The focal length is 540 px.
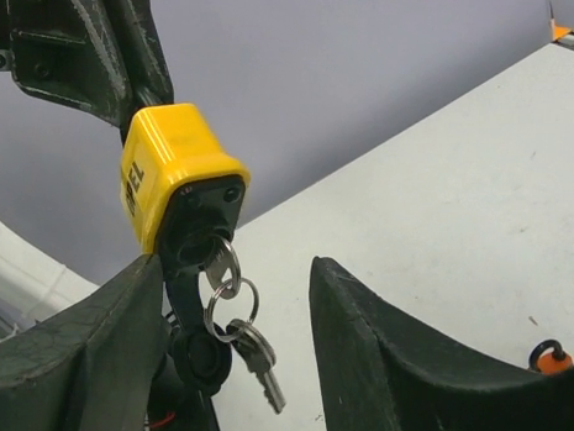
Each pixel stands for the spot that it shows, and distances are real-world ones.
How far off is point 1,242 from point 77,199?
0.982ft

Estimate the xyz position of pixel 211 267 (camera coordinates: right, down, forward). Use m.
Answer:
(-0.025, 0.017, 0.175)

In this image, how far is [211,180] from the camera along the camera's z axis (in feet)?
0.49

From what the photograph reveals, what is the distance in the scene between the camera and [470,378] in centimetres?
6.8

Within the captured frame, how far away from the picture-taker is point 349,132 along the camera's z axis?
2.939 ft

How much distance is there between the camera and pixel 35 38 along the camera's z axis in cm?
20.5

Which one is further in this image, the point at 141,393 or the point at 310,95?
the point at 310,95

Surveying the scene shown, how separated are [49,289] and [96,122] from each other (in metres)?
0.30

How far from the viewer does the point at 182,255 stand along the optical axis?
166 mm

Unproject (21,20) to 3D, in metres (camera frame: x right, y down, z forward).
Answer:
(-0.106, -0.078, 0.204)

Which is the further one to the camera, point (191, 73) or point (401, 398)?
point (191, 73)

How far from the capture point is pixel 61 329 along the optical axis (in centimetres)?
9.0

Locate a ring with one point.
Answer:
(230, 304)

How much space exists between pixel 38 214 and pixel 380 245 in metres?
0.50

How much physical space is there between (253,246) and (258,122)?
0.19 meters

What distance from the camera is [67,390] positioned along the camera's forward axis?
6.9cm

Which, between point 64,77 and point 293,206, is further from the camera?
point 293,206

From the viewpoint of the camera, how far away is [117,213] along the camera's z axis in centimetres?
82.8

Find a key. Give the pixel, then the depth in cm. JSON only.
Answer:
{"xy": [222, 264], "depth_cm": 17.4}
